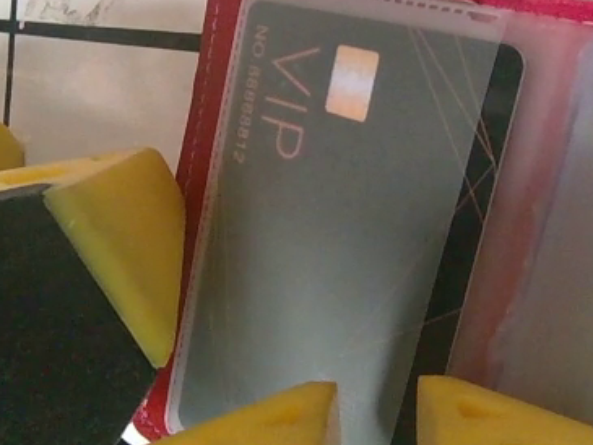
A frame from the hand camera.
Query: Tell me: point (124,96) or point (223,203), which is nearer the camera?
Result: point (223,203)
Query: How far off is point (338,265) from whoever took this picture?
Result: approx. 4.1 in
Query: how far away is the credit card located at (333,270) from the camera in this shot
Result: approx. 4.1 in
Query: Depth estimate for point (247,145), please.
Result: approx. 4.6 in
